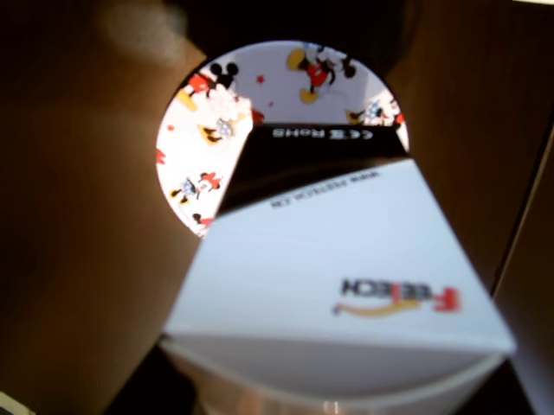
The actual distance between pixel <138, 235> and pixel <164, 24> is close to 11.8 centimetres.
The actual distance between pixel <416, 128> and pixel <464, 25> is close to 4.8 centimetres.
The actual distance between pixel <471, 81> and pixel <471, 47> is close to 1.6 centimetres.
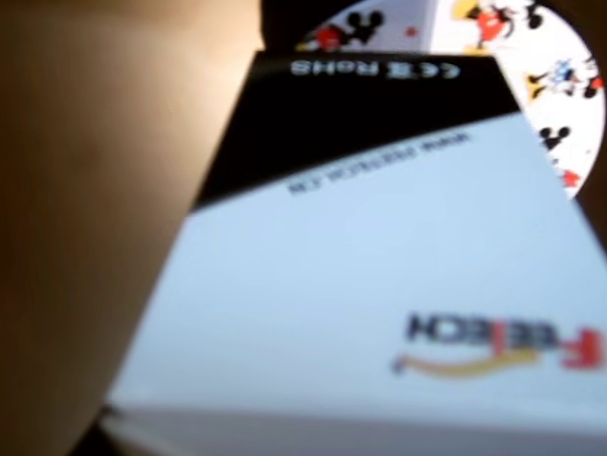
The actual distance between pixel <101, 308> and pixel <223, 57> is close to 13.5 centimetres.
The actual distance between pixel <240, 12> and pixel <96, 276> is close to 13.5 centimetres.
The actual distance between pixel <172, 102> and pixel <112, 31> is close to 3.1 centimetres.
